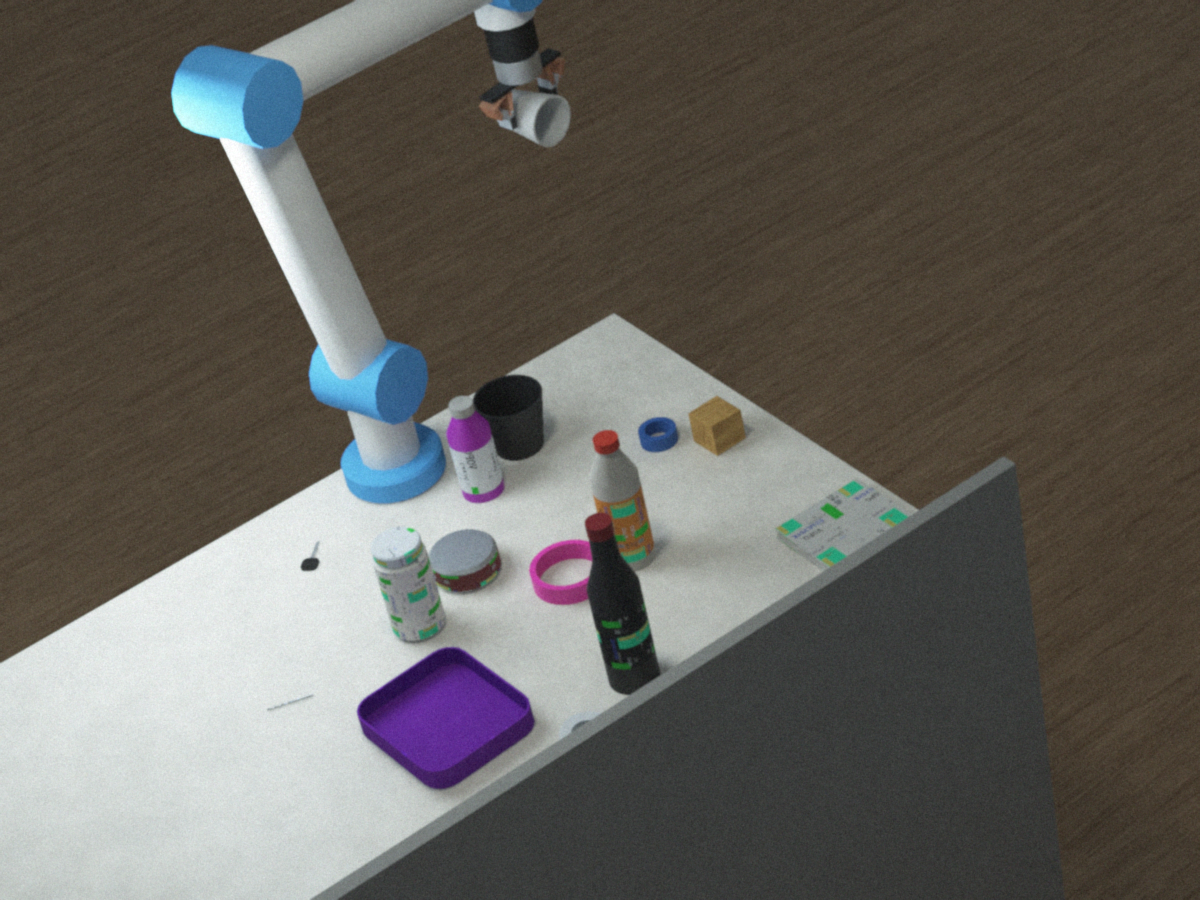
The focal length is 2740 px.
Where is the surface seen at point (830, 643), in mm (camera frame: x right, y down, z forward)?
(250, 210, 2972)

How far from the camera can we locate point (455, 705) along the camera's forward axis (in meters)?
3.116

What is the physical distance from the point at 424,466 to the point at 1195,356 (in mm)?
1730

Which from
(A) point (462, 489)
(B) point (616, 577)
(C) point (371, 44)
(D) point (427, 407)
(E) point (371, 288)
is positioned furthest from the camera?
(E) point (371, 288)

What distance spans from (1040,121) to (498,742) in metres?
2.648

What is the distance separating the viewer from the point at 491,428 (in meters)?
3.429

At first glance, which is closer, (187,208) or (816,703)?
(816,703)

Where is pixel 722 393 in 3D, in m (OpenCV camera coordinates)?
(0.157, -0.072, 3.497)

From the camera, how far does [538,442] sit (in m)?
3.460

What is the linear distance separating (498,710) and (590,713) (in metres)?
0.118

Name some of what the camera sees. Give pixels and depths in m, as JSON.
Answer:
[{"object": "tray", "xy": [445, 717], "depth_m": 3.103}]

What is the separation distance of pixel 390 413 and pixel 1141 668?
1.328 metres

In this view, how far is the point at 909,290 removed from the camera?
4.938 m

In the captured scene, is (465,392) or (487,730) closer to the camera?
(487,730)

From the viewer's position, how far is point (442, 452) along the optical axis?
346.5 cm

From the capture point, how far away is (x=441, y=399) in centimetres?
493.4

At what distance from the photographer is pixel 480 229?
5.363 metres

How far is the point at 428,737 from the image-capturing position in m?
3.082
